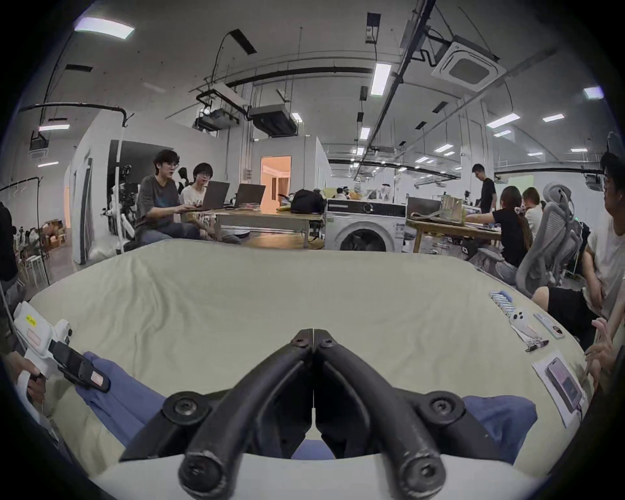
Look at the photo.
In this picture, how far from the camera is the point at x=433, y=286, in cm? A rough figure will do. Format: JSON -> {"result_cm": 55}
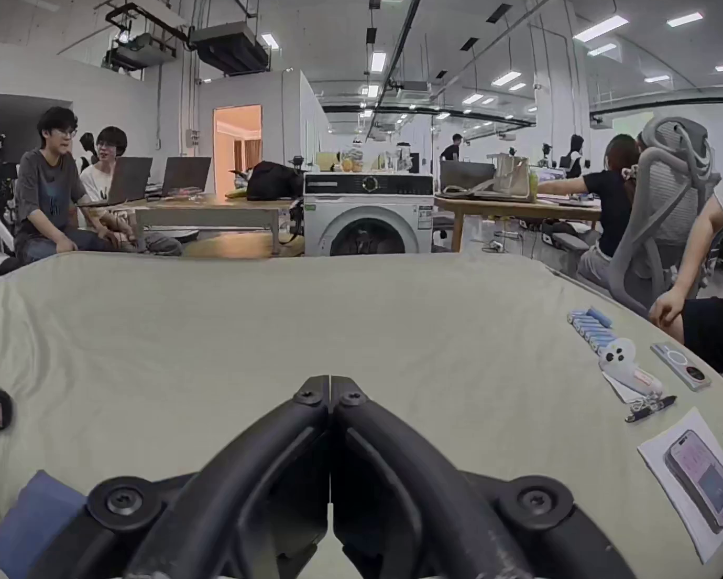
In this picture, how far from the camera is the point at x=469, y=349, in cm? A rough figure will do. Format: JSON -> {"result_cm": 47}
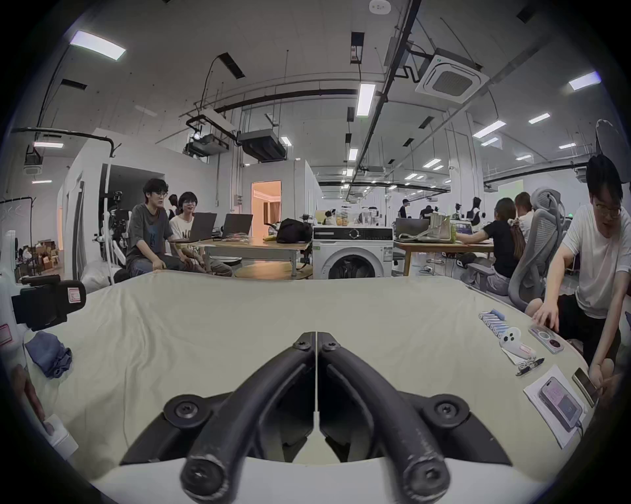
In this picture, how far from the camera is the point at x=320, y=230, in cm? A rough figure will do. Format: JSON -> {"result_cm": 131}
